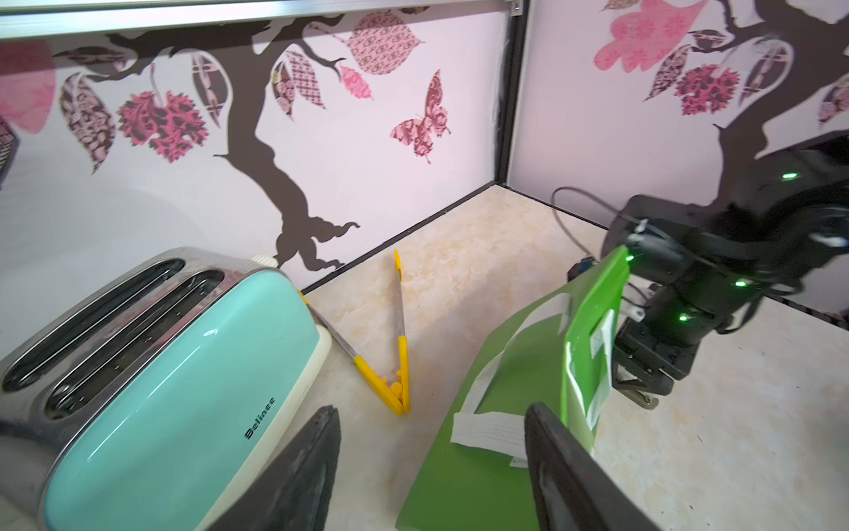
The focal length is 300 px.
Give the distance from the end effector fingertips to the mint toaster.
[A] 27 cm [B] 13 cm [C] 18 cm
[A] 27 cm
